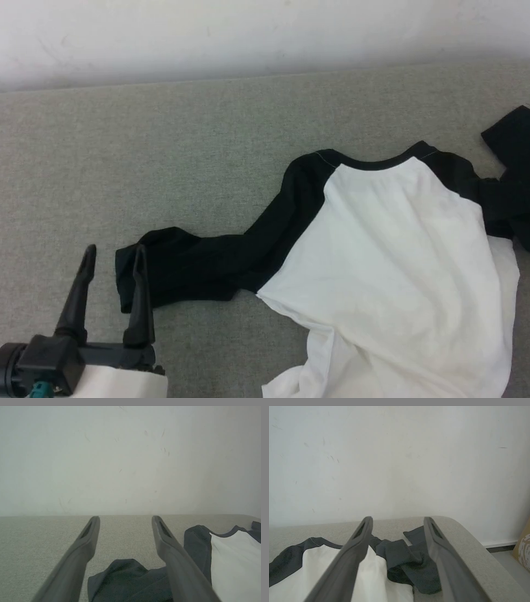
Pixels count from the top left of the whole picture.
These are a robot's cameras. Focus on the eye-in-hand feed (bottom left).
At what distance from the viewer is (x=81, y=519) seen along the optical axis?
0.391 m

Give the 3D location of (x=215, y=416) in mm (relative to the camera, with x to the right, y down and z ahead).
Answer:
(301, -312, 458)

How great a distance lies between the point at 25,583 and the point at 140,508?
17.79 inches

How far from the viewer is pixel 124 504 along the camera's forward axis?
57.0 centimetres

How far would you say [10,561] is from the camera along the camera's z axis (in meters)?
0.234

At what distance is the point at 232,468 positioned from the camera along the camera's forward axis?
569 millimetres

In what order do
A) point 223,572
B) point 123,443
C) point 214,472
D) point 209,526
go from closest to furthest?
point 223,572 → point 209,526 → point 123,443 → point 214,472

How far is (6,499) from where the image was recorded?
1.579ft

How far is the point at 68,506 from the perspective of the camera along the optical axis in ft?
1.755

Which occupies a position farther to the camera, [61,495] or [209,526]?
[61,495]

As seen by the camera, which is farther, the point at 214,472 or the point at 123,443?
the point at 214,472

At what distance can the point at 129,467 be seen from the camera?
0.501 metres

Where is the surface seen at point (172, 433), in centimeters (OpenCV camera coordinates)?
(14.7, -24.8, 46.5)

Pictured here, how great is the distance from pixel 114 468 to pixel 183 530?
0.315 metres

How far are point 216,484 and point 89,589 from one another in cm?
63.4

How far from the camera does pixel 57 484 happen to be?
488 mm

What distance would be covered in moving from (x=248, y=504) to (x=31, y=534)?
0.928 meters
